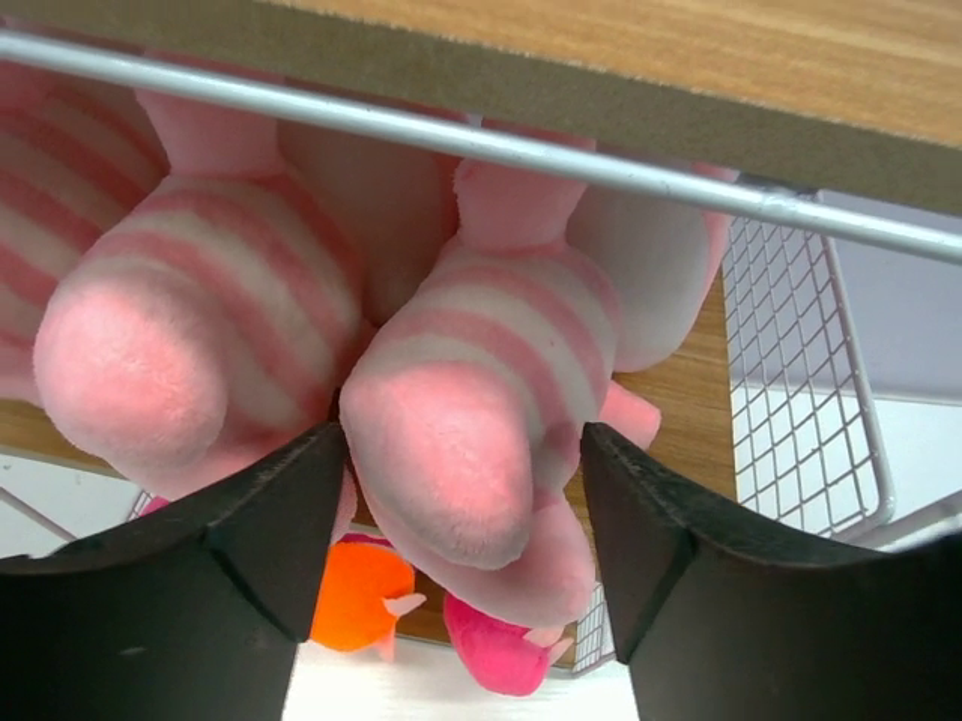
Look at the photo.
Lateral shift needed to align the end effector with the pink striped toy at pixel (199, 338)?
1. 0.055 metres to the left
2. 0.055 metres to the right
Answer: 1
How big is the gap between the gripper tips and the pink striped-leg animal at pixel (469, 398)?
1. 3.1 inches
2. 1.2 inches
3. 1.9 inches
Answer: 2
